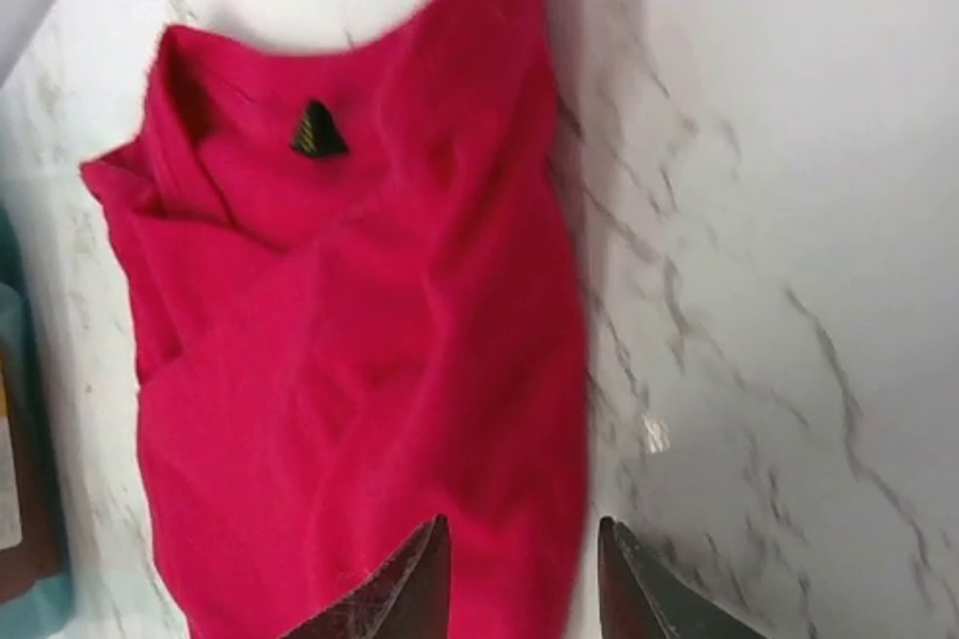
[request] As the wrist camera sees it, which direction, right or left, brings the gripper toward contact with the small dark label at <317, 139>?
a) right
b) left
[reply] b)
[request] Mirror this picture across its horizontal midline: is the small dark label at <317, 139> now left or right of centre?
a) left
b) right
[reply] a)
